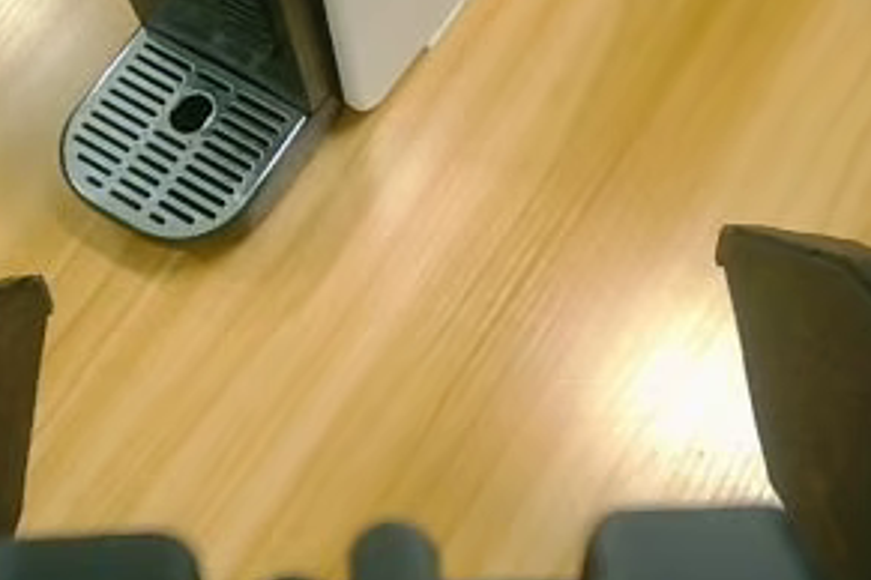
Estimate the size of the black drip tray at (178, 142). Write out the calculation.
Actual span: about 7.4 cm
Edges: (133, 226), (225, 69)
Span in pixels = sqrt((225 - 133)^2 + (226 - 69)^2) = 182 px
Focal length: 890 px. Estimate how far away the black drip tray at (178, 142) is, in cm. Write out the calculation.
Depth = focal length * actual span / span in pixels = 890 * 7.4 / 182 = 36.2 cm
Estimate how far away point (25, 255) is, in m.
0.365
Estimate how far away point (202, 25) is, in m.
0.333
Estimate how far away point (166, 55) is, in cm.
35.8
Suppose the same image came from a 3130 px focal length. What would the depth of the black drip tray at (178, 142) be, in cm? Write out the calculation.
Depth = focal length * actual span / span in pixels = 3130 * 7.4 / 182 = 127.3 cm
